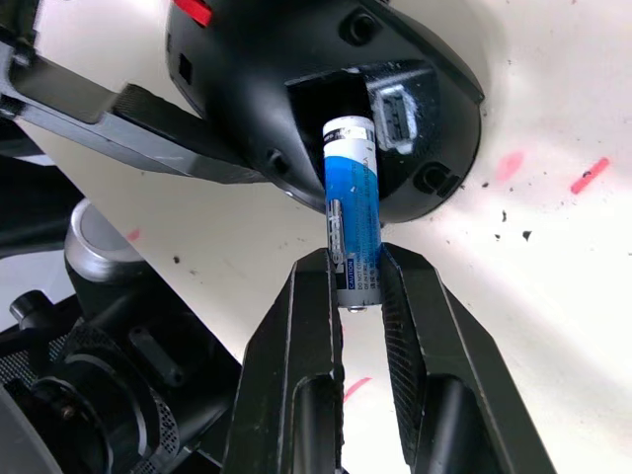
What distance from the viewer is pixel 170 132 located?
0.336ft

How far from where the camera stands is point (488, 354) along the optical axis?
0.208 ft

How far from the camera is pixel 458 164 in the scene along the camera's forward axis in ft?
0.339

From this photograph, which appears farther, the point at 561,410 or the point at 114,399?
the point at 114,399

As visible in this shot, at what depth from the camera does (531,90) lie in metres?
0.101

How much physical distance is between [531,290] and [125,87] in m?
0.131

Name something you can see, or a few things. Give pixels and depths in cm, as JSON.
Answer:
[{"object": "blue-and-silver battery", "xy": [353, 207], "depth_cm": 9.4}]

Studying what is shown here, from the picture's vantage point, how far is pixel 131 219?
170 millimetres

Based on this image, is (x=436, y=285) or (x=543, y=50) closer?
(x=436, y=285)

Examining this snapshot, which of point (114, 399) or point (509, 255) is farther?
point (114, 399)

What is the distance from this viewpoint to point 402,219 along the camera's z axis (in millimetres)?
116

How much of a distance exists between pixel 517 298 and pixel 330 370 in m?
0.080

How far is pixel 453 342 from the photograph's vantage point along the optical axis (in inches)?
2.52

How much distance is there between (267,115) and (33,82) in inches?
2.36

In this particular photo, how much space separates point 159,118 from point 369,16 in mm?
61

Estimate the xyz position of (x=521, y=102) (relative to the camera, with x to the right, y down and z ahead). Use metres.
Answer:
(0.056, -0.036, 0.103)

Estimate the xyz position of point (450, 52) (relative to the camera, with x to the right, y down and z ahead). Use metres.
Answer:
(0.035, -0.047, 0.098)

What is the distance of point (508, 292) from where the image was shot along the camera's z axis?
11.5 cm
